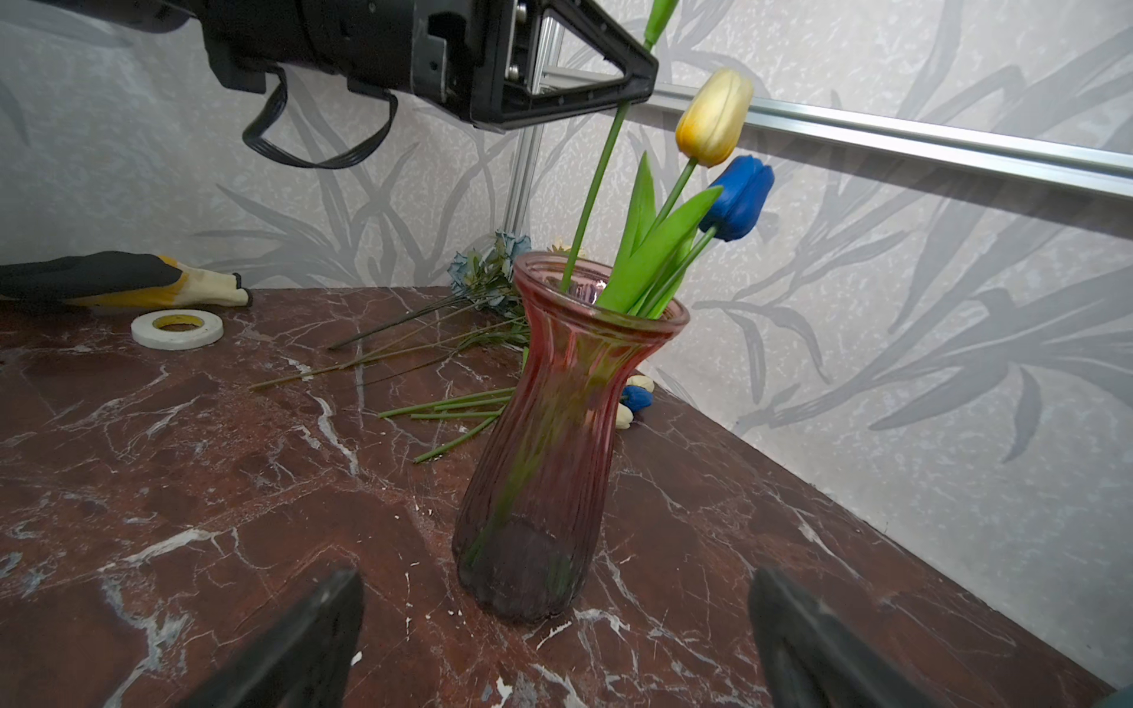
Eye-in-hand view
> If a sideways scanning beam hits the pale yellow tulip at (710, 126) after the tape roll, is it travelling toward the right or left?
Right.
> Suppose someone rolled the deep blue tulip at (745, 180) directly at the tape roll. Would it head toward the left or right of the photo?
Left.
> Moving the glove away from the photo's centre by pushing: which side is the pusher on, right or left?
Right.
> To crop away whatever lies beyond the glove, on the side opposite the deep blue tulip at (745, 180), which edge of the image would you trim, right or left?
Left.
> With a dark bar growing down from the image's top, would the tape roll stay uncovered longer than the deep blue tulip at (745, 180)?
Yes.
